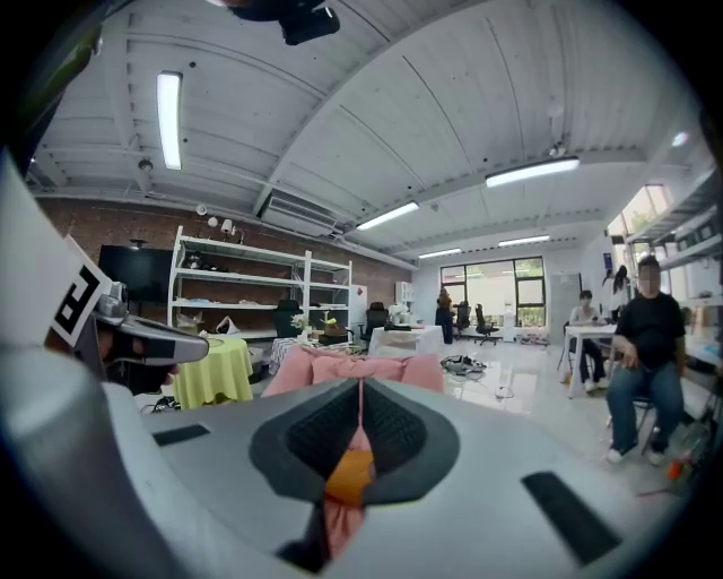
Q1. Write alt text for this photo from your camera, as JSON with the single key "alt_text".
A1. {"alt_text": "Fisheye view over a gripper towards pink fabric in a bright room with a white ceiling, shelves, tables and a seated person in a black top."}

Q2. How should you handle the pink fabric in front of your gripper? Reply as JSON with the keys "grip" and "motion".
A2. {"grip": "gentle but secure, pinching a fold of the cloth", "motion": "lift slowly so it doesn't snag or drag"}

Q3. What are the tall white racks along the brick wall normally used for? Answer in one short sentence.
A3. They are normally used for storing things on their shelves.

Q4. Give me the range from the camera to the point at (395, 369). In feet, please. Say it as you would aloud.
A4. Two feet.

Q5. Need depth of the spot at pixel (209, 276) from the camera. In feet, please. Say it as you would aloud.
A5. Seven feet.

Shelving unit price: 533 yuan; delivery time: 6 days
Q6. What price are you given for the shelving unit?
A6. 533 yuan

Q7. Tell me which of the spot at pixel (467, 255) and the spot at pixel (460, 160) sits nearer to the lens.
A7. The spot at pixel (460, 160).

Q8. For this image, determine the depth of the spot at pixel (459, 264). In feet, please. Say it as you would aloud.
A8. Seventeen feet.

